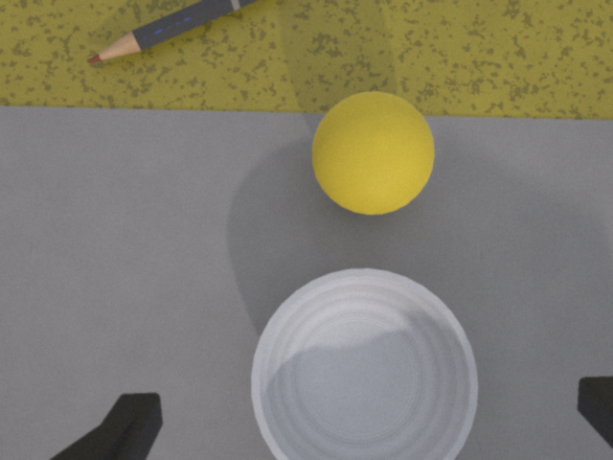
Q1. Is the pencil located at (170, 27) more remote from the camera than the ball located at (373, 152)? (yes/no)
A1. yes

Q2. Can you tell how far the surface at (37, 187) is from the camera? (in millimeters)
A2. ~246 millimeters

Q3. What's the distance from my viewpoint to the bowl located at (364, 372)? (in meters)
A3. ~0.231 meters

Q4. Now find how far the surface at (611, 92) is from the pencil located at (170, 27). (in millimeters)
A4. ~207 millimeters

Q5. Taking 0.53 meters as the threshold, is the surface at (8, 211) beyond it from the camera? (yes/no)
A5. no

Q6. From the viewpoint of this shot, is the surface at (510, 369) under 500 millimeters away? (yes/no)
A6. yes

